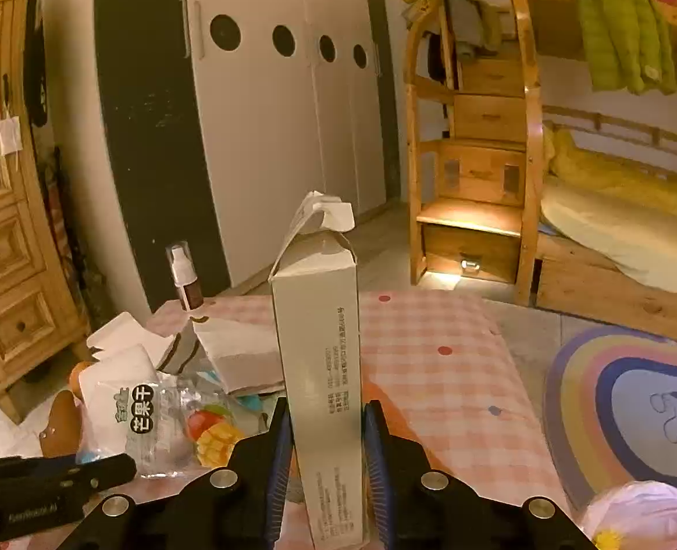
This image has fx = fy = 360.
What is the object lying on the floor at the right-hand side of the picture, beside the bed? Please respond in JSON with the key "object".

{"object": "rug with rainbow-coloured arcs"}

Work out how far the point at 323,347 is from the pink checked table at 438,347. Use m.

approx. 0.267 meters

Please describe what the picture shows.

A black two-fingered gripper is positioned around a tall, pale carton at a surface covered in pink checked cloth, with a snack packet and other items nearby and a bedroom with wooden furniture behind.

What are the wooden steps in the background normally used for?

They are normally used for climbing up to a raised bed.

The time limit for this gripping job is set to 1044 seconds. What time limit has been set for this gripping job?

The time limit has been set to 1044 seconds.

